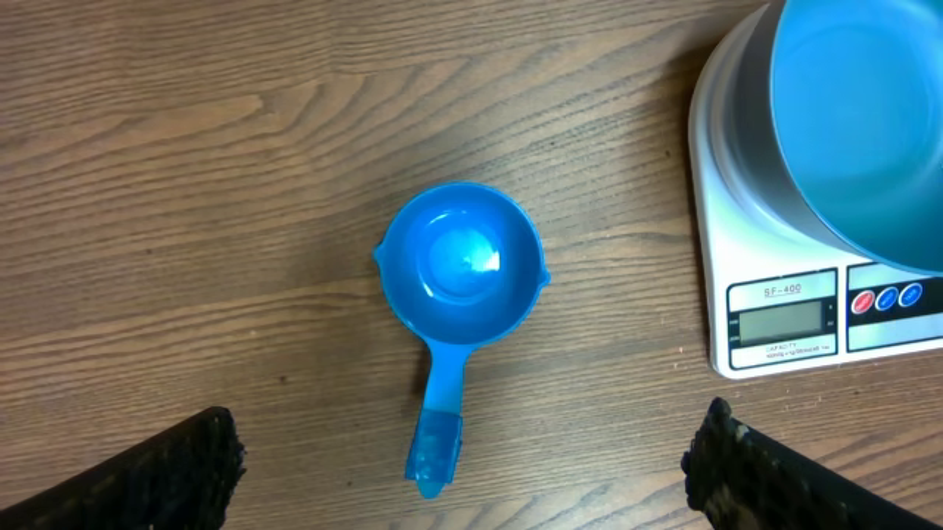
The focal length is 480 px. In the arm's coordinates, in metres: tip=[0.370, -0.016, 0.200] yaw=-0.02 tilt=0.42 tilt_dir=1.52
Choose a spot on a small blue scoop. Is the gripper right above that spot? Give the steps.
Small blue scoop: pixel (457, 295)
Spot straight below the gripper: (466, 308)
Error right in the picture ≈ -0.005 m
Error up in the picture ≈ 0.007 m
Picture right, in the arm's axes = (cos(yaw), sin(yaw)) = (cos(-0.02), sin(-0.02)) = (1.000, -0.020)
Picture up, in the arm's axes = (-sin(yaw), cos(yaw)) = (0.020, 1.000)
Move = error right × picture right + error up × picture up = -0.005 × (1.000, -0.020) + 0.007 × (0.020, 1.000) = (-0.005, 0.007) m
Target = tip + move = (0.370, -0.016) + (-0.005, 0.007) = (0.365, -0.009) m
Distance to move = √((-0.005)² + 0.007²) = 0.009 m
Lined up (within 0.02 m)? 0.009 < 0.02, so yes
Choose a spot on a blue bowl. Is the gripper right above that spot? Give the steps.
Blue bowl: pixel (870, 133)
Spot straight below the gripper: (466, 308)
Error right in the picture ≈ 0.221 m
Error up in the picture ≈ 0.102 m
Picture right, in the arm's axes = (cos(yaw), sin(yaw)) = (cos(-0.02), sin(-0.02)) = (1.000, -0.020)
Picture up, in the arm's axes = (-sin(yaw), cos(yaw)) = (0.020, 1.000)
Move = error right × picture right + error up × picture up = 0.221 × (1.000, -0.020) + 0.102 × (0.020, 1.000) = (0.223, 0.098) m
Target = tip + move = (0.370, -0.016) + (0.223, 0.098) = (0.593, 0.082) m
Distance to move = √(0.223² + 0.098²) = 0.244 m
Lined up (within 0.02 m)? 0.244 ≥ 0.02, so no
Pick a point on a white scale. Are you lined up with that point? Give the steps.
White scale: pixel (783, 318)
Spot straight below the gripper: (466, 308)
Error right in the picture ≈ 0.192 m
Error up in the picture ≈ -0.004 m
Picture right, in the arm's axes = (cos(yaw), sin(yaw)) = (cos(-0.02), sin(-0.02)) = (1.000, -0.020)
Picture up, in the arm's axes = (-sin(yaw), cos(yaw)) = (0.020, 1.000)
Move = error right × picture right + error up × picture up = 0.192 × (1.000, -0.020) + (-0.004) × (0.020, 1.000) = (0.192, -0.008) m
Target = tip + move = (0.370, -0.016) + (0.192, -0.008) = (0.562, -0.024) m
Distance to move = √(0.192² + (-0.008)²) = 0.192 m
Lined up (within 0.02 m)? 0.192 ≥ 0.02, so no
